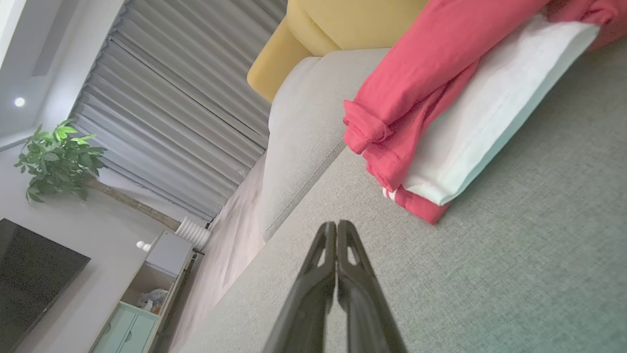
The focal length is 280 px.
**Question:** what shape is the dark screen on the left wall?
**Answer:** It's a flat rectangle, seen at an angle and partly cut off by the frame.

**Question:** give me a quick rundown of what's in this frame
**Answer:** The camera is tilted and looks along a grey fabric sofa with red and white folded cloth on it and a yellow cushion behind. Past the sofa there are grey curtains, a wood-look floor, a leafy green plant and a dark screen on the left. The gripper's two dark fingers point in from the bottom.

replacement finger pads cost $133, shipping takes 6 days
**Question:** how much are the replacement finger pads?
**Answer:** The replacement finger pads cost $133.

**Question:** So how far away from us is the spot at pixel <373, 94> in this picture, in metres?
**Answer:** 0.22 m

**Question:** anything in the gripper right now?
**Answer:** No, nothing held

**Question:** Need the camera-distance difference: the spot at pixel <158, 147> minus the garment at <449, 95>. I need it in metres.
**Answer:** 3.52 m

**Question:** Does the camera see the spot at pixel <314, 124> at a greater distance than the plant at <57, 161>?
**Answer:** No

